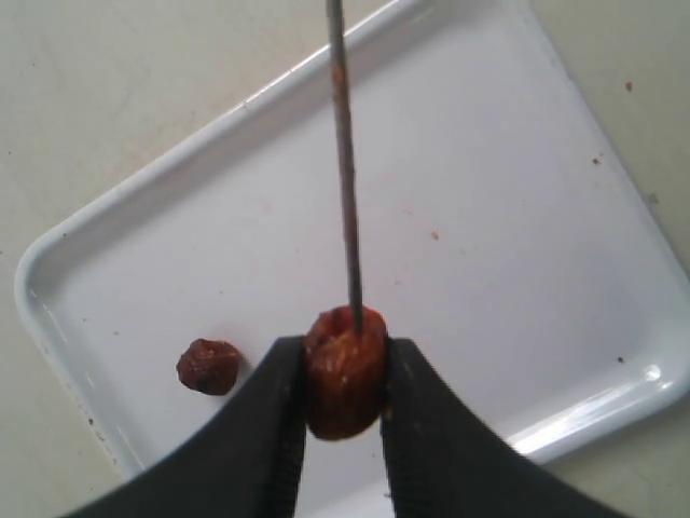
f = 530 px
> Where would the wrinkled reddish-brown date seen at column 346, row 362 be in the camera's coordinate system (x right, y down, z forward)? Give x, y, z in millimeters.
1, 26, 108
